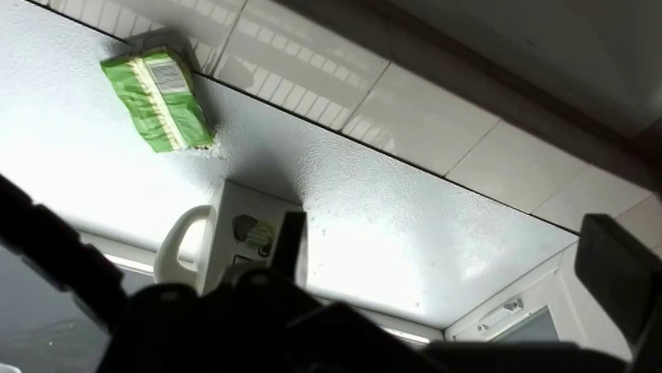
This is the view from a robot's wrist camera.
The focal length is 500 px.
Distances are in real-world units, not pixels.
As the crow flies, the point at (179, 2) to the point at (438, 105) is 29.2 cm.
Compared with the point at (179, 2), the point at (198, 92) is farther from the lens by 7.1 cm.
The scene depth at the point at (438, 105) is 57.0 cm.
The distance between the lens and the point at (233, 87) is 53.9 cm.
The scene depth at the point at (111, 115) is 56.6 cm.
